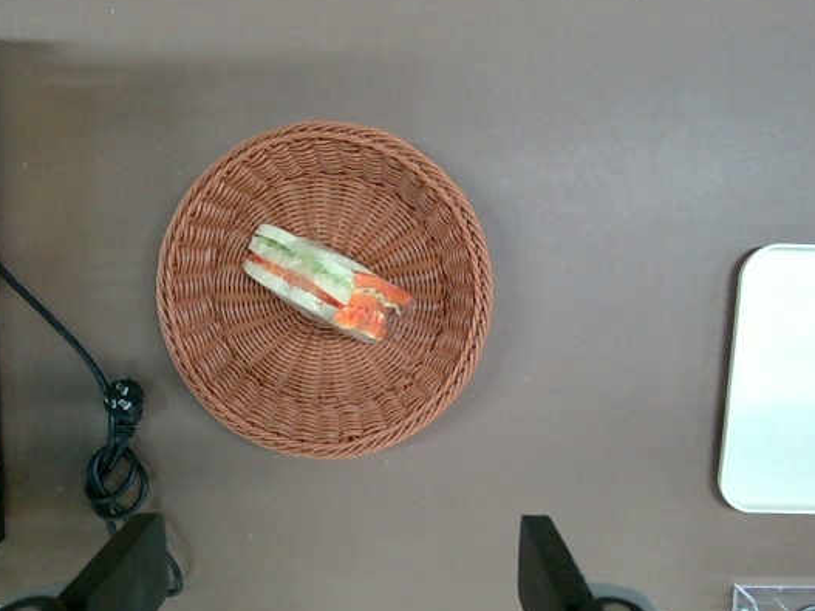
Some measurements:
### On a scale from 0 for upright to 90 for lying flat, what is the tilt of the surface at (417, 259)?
88 degrees

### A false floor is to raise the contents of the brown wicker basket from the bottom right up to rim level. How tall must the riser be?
4.4cm

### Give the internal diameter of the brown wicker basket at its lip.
27.2cm

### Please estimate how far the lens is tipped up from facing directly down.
5 degrees

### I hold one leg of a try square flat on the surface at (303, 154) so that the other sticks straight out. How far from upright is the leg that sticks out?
59 degrees

